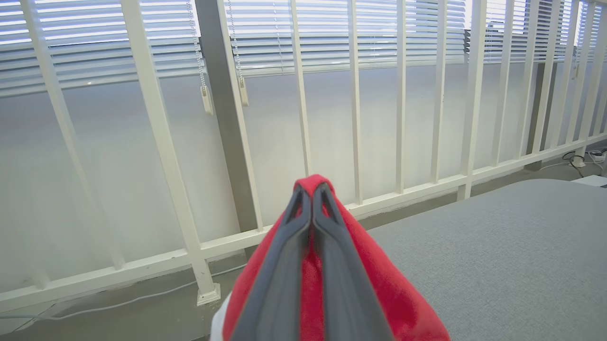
Distance, pixel (x=485, y=324) to the white railing @ (x=166, y=156)?
70.2 centimetres
What's the depth of the white railing @ (x=166, y=156) in this frame?
59.8 centimetres
Distance from camera to pixel (x=502, y=302): does it exceed 60 centimetres?
Nope
What depth would a depth sensor at the camera report for pixel (x=72, y=184)?
72.8 centimetres
Tell me by how much pixel (x=394, y=59) is farther from the camera than pixel (x=529, y=187).
23.6 centimetres
depth from camera for pixel (x=485, y=324)
27.2 centimetres
Give me the depth of pixel (x=481, y=136).
111.6 centimetres
Does pixel (x=341, y=190) lie beyond 40 centimetres of the camera?
Yep
